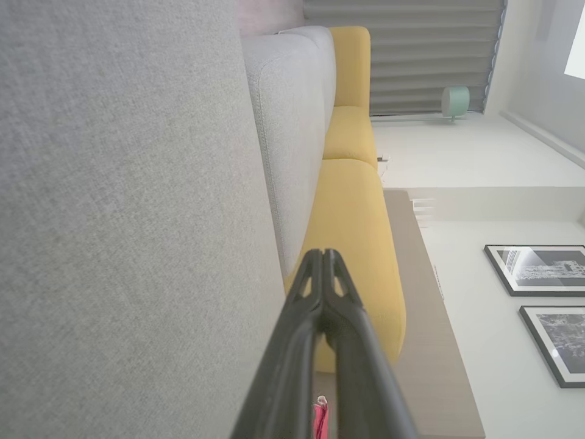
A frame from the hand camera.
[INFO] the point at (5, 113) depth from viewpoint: 11.8 centimeters
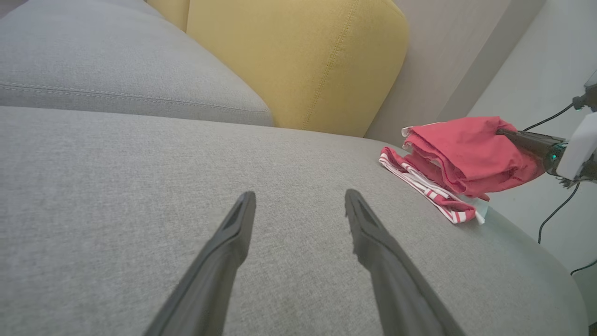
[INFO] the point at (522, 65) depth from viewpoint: 65.8 centimeters
